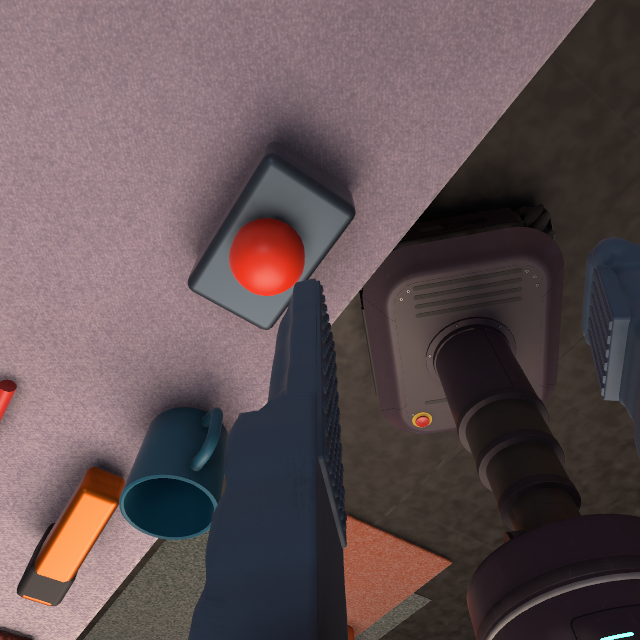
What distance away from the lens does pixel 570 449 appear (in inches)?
62.61

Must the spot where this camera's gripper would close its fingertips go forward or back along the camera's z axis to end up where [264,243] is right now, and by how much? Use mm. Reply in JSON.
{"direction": "forward", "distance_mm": 159}

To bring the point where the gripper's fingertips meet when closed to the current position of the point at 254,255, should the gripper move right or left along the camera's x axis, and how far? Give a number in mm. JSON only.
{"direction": "left", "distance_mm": 49}

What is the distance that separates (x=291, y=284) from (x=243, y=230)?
5.2 centimetres

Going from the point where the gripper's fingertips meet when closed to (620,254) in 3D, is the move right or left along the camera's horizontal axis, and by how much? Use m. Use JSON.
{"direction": "right", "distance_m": 0.092}

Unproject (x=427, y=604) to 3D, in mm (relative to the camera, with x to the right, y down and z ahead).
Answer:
(414, 1095, 2012)

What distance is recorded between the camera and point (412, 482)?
5.425ft

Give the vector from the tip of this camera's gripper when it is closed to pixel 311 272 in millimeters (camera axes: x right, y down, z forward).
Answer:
(-10, -36, 206)

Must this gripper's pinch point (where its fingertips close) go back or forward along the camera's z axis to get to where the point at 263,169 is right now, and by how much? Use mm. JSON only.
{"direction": "forward", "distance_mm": 162}

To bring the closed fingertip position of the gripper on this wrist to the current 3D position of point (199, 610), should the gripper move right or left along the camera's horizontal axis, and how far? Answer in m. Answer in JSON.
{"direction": "left", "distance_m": 0.024}

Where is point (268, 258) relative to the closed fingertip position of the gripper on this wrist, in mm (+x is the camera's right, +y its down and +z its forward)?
(-39, -42, 159)

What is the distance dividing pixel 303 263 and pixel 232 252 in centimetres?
5.2

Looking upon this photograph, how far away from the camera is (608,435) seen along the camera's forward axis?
61.53 inches

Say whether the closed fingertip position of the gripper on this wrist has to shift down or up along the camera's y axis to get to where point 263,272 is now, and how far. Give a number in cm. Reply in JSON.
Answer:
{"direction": "up", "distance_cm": 3.2}

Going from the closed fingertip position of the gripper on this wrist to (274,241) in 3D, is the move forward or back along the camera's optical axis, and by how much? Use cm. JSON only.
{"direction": "forward", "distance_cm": 16.0}

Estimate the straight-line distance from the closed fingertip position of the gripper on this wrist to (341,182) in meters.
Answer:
0.244

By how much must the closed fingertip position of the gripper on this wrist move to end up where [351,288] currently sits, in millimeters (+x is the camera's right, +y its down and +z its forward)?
(25, -27, 268)

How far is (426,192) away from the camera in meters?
0.427

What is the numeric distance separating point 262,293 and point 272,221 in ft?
0.173

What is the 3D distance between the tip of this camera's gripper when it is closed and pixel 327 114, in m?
0.244
